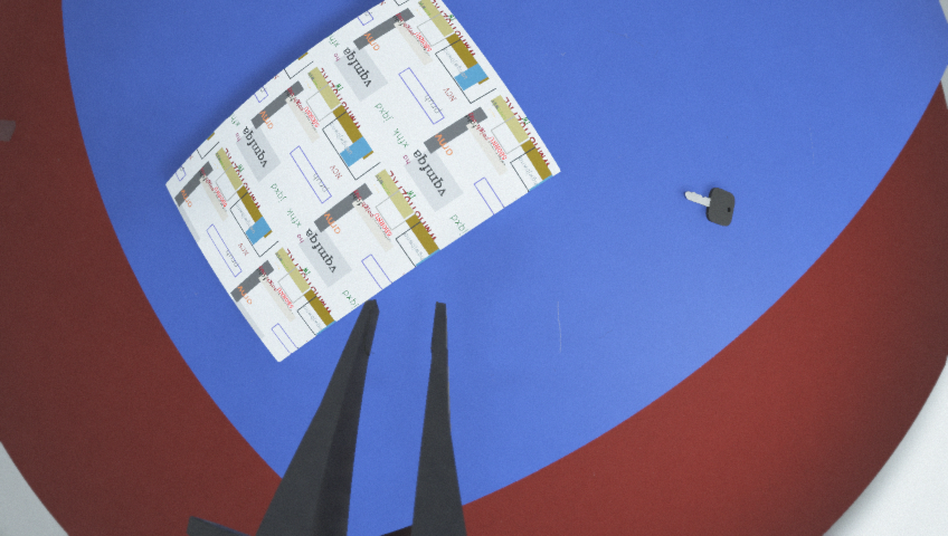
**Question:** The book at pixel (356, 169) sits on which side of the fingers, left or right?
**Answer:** Left.

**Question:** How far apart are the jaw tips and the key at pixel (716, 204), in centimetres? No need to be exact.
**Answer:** 25 centimetres.

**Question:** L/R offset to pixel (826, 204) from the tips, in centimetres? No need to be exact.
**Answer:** Right by 39 centimetres.

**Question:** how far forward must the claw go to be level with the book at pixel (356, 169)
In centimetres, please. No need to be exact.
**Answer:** 11 centimetres.

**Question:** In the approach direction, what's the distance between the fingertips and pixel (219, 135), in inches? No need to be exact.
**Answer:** 5 inches.

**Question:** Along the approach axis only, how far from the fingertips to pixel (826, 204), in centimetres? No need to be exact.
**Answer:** 16 centimetres.

